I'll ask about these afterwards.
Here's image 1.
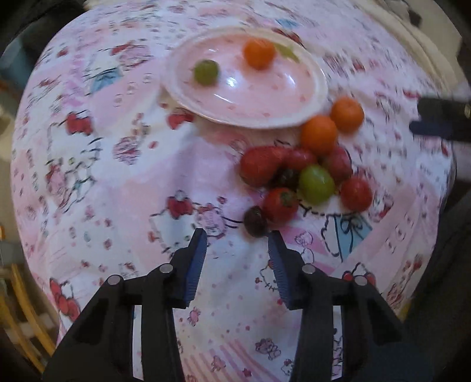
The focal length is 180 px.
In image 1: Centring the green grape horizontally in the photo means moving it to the left.
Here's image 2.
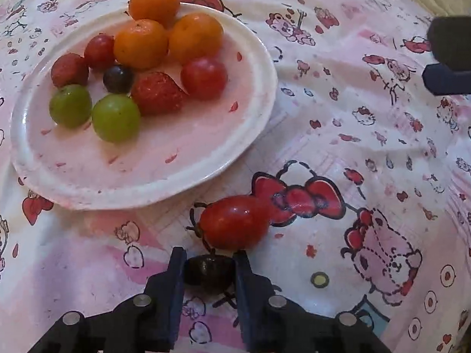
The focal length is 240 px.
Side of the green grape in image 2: left.
